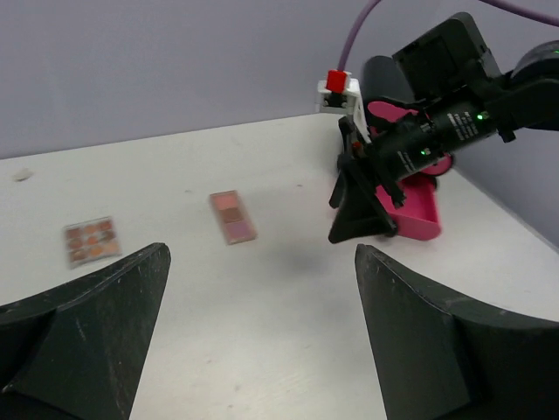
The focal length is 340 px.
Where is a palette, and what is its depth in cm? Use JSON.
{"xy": [238, 227], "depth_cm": 54.8}
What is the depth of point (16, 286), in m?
0.426
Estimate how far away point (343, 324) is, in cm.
46.8
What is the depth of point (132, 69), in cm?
57.5
